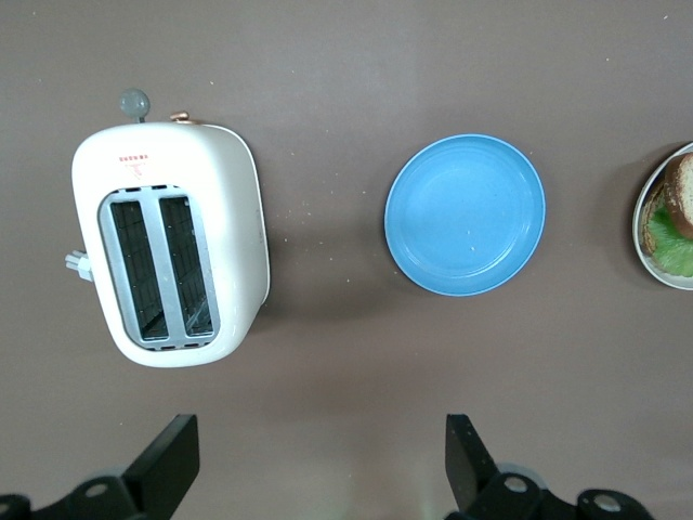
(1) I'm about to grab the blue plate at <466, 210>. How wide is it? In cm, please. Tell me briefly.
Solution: Measured across, the blue plate at <466, 210> comes to 19.7 cm.
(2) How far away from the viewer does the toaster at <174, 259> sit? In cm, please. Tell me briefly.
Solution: From where the picture was taken, the toaster at <174, 259> is about 38.2 cm away.
